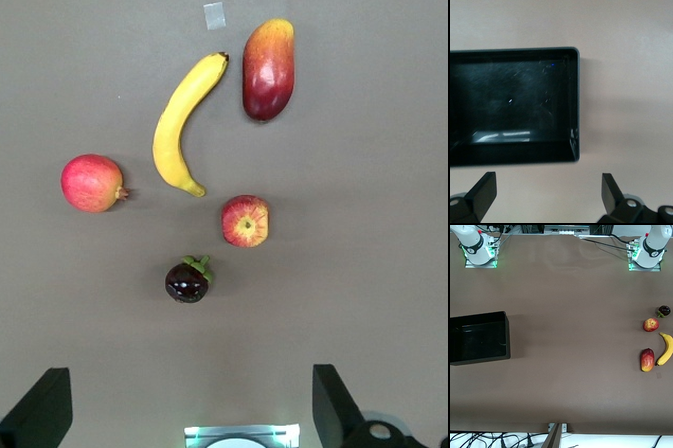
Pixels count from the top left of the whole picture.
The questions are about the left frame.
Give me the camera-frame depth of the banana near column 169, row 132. 20.6 in.
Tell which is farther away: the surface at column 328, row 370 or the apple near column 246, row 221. The apple near column 246, row 221.
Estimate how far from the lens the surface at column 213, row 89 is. 21.4 in.
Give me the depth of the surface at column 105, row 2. 20.2 in.
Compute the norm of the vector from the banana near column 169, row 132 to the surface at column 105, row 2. 7.2 in.
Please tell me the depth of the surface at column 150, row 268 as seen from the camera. 24.4 in.
